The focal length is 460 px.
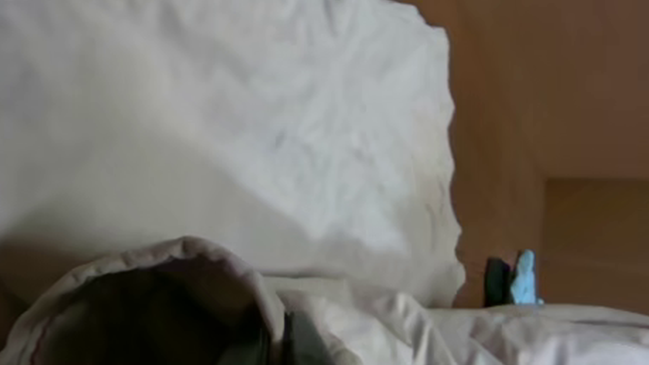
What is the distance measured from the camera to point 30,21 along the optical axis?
141mm

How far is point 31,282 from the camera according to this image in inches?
5.64

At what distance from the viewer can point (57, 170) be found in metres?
0.150

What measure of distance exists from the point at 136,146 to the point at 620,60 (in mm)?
594

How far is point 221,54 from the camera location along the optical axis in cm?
21.0

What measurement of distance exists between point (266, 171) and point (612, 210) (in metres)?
0.907

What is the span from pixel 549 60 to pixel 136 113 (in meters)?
0.562

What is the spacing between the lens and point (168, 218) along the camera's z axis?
0.626 ft

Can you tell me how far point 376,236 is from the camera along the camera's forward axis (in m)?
0.354

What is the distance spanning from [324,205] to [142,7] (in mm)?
162

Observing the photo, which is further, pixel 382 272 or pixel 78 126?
pixel 382 272

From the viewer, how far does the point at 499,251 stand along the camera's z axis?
672 mm

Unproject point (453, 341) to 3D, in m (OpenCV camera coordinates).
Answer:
(0.079, 0.099, 0.298)

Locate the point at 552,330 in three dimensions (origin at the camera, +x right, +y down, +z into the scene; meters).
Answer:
(0.154, 0.100, 0.333)

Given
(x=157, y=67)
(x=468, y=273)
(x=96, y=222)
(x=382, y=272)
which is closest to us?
(x=96, y=222)

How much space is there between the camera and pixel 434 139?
454 millimetres

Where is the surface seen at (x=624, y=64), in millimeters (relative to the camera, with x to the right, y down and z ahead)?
(355, -142, 577)

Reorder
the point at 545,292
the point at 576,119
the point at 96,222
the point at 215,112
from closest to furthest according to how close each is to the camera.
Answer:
the point at 96,222 → the point at 215,112 → the point at 576,119 → the point at 545,292

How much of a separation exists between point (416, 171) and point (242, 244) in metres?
0.226

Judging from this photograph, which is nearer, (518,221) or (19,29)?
(19,29)

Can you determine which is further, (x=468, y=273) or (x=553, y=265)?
(x=553, y=265)

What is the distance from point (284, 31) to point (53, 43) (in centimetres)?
12.1

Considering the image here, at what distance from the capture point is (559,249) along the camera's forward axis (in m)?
0.961
